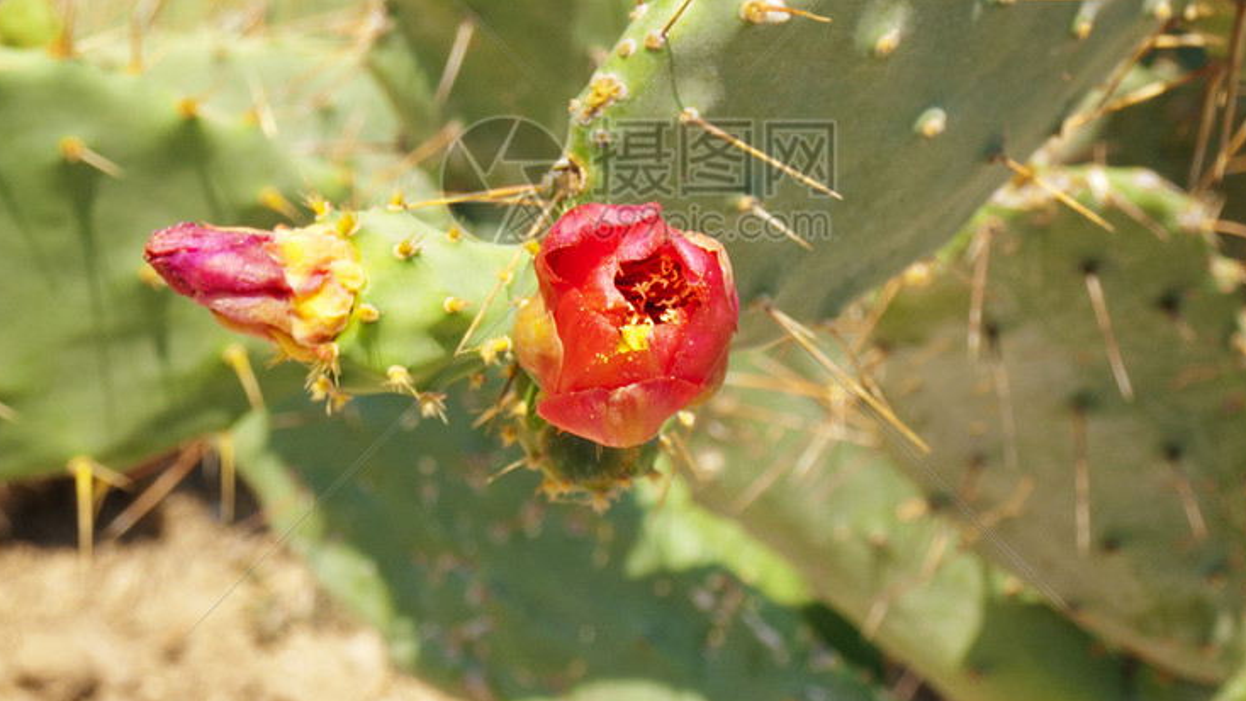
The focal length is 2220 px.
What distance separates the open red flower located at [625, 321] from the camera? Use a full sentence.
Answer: The z-distance from the camera to the open red flower located at [625, 321] is 406 millimetres.
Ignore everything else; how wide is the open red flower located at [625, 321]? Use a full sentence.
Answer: In reality, the open red flower located at [625, 321] is 45 millimetres wide.
